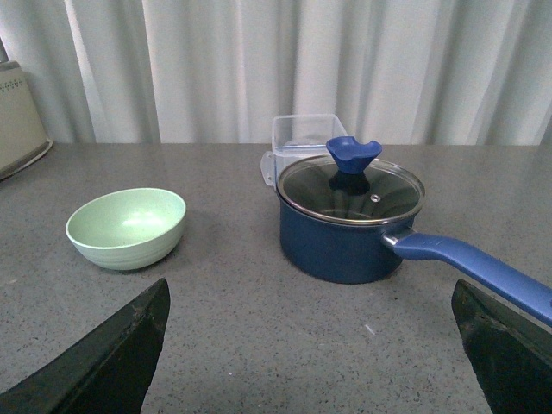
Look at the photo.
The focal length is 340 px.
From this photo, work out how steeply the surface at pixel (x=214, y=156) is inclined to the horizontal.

roughly 0 deg

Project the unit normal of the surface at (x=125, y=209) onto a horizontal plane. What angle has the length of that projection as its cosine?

roughly 22 deg

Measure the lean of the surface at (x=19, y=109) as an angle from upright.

roughly 1 deg

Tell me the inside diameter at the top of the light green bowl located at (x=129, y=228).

roughly 5 in

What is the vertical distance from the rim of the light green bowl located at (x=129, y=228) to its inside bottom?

roughly 2 in

